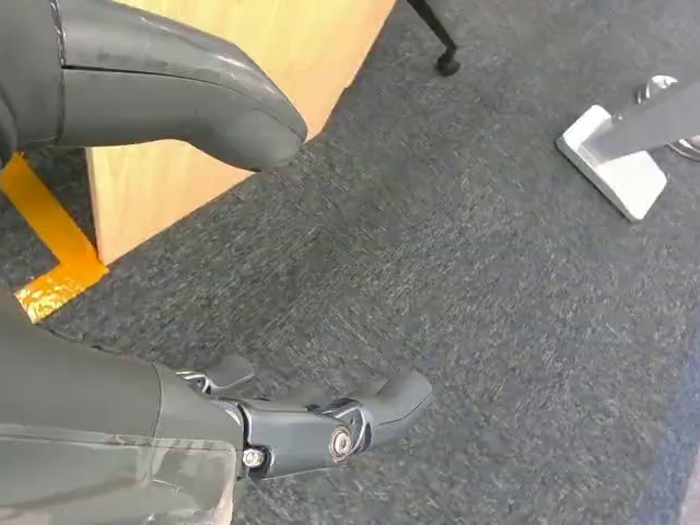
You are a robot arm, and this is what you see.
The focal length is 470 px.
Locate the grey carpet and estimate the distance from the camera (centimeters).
(498, 286), 115cm
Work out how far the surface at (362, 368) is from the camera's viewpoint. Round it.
~91cm
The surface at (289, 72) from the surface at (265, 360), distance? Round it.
~49cm
